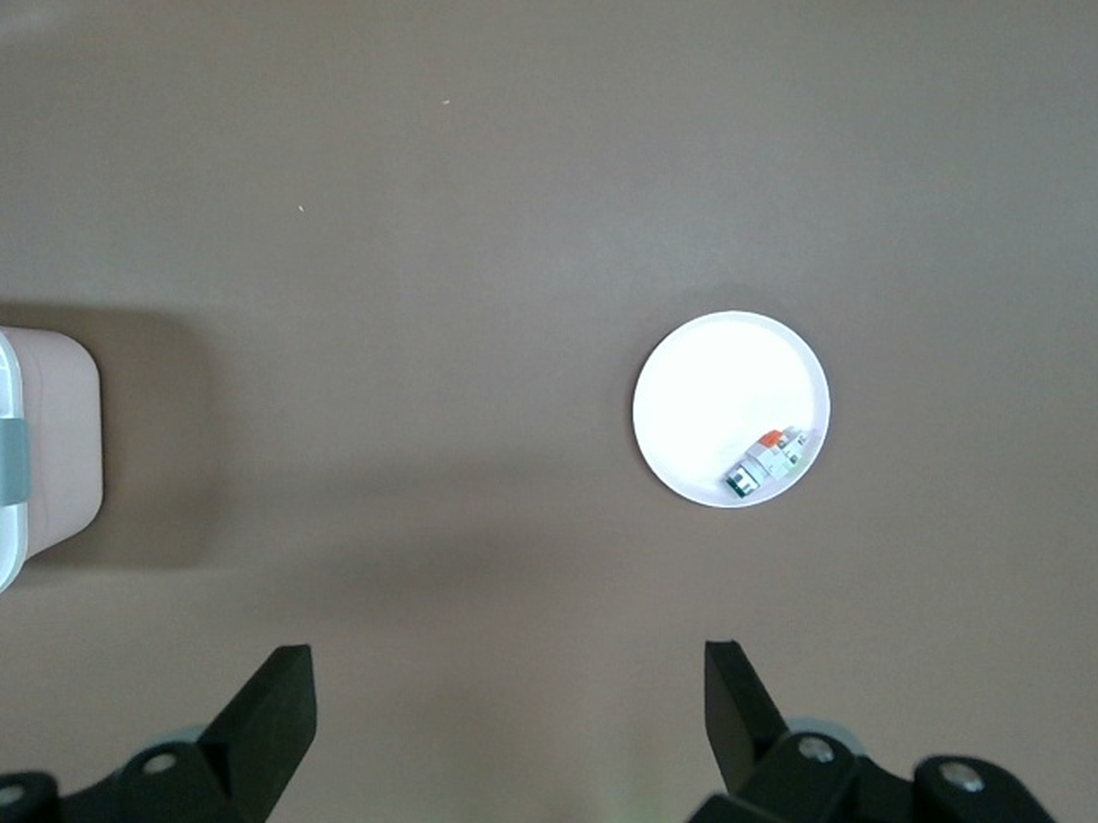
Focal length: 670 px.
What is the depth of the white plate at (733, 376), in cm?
63.2
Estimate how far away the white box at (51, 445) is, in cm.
58.5
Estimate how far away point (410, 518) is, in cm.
65.0
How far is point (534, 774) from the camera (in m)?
0.68
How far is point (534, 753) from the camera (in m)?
0.67
